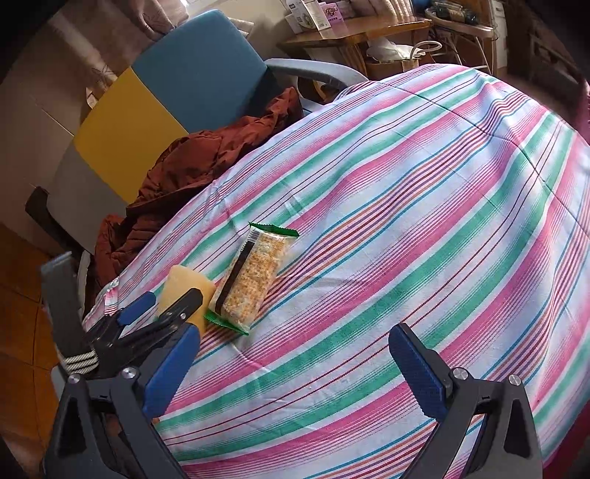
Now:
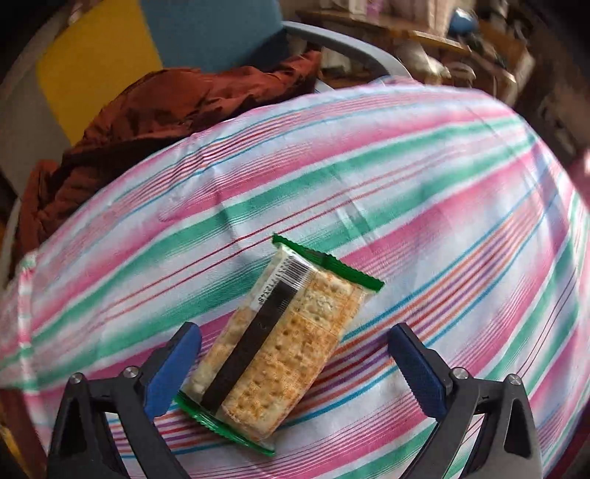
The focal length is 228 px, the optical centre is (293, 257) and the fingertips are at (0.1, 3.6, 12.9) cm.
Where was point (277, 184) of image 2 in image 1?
[256, 199]
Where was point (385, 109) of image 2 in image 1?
[325, 125]
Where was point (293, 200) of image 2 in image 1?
[264, 205]
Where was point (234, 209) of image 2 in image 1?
[236, 217]
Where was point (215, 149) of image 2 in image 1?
[225, 188]
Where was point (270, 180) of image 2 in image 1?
[252, 198]
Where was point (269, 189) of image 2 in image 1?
[252, 202]
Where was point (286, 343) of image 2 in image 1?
[250, 267]
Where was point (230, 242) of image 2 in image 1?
[234, 234]
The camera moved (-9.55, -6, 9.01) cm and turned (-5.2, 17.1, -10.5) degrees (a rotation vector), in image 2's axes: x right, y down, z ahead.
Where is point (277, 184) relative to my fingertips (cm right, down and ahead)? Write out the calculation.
Same point in image 1: (256, 199)
Lens distortion: small
With the camera's turn undone = (256, 199) rotated by (5.2, -17.1, 10.5) degrees = (194, 156)
Shift in x = 194 − 277 = -83 px
Pixels from centre = 194 − 293 = -99 px
Depth = (focal length × move right − pixels from centre × move ahead) ÷ shift = (228 × (-9.55) − (-99) × 9.01) ÷ (-83) = (-2177.4 − (-891.99)) ÷ (-83) = -1285.41 ÷ (-83) = 15.5 cm
Right of the camera ≈ -1.1 cm
Down from the camera ≈ -5.2 cm
From the fingertips = (right, down, depth) − fingertips = (-1.1, -5.2, 15.5) − (0.1, 3.6, 12.9) = (-1.2, -8.8, 2.6) cm
If I closed now, would that point be between the fingertips? no
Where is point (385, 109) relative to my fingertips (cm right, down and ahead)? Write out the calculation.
Same point in image 1: (325, 125)
Lens distortion: too large to triangulate
Depth ≈ 17.8 cm
Right of the camera ≈ 9.2 cm
Down from the camera ≈ -14.8 cm
From the fingertips = (right, down, depth) − fingertips = (9.2, -14.8, 17.8) − (0.1, 3.6, 12.9) = (9.1, -18.4, 4.9) cm
If I closed now, would that point be between the fingertips? no
